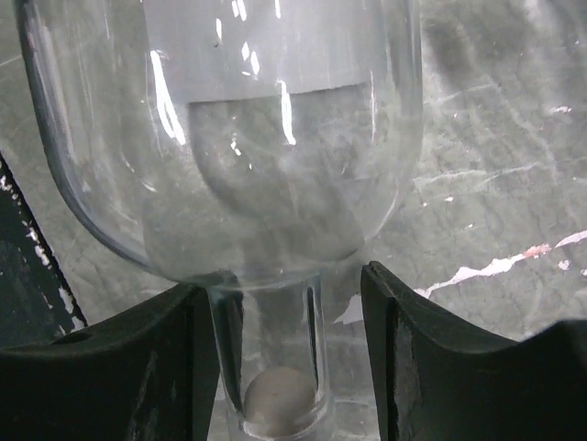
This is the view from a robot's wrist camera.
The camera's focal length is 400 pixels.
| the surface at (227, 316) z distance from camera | 5 inches |
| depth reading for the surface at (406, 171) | 6 inches |
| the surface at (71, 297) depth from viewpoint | 7 inches |
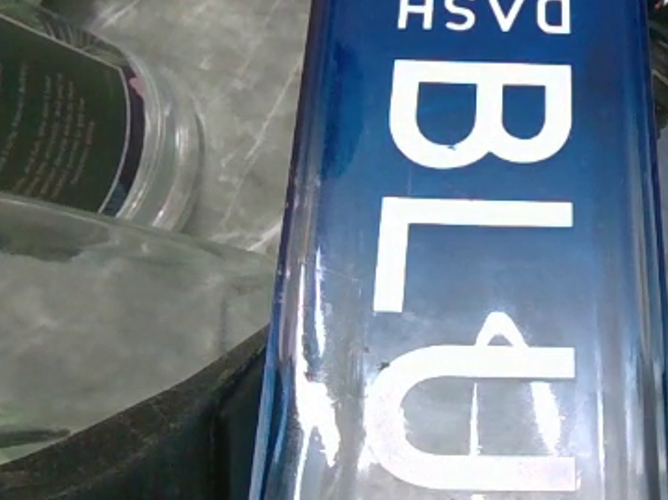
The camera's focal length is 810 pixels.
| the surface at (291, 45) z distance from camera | 13 inches |
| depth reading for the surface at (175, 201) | 13 inches |
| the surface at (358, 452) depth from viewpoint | 4 inches |
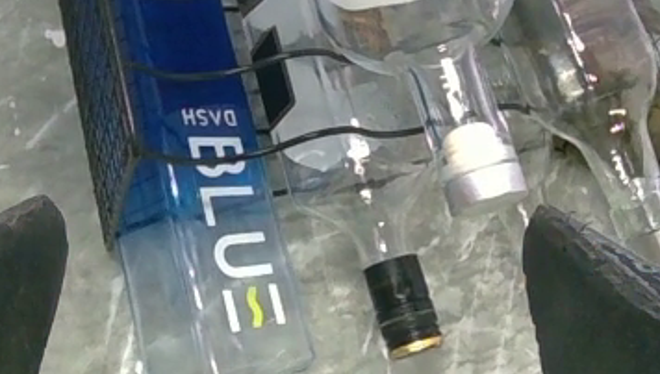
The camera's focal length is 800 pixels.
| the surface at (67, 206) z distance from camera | 17 inches |
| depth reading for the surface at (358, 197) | 16 inches |
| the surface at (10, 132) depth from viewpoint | 17 inches |
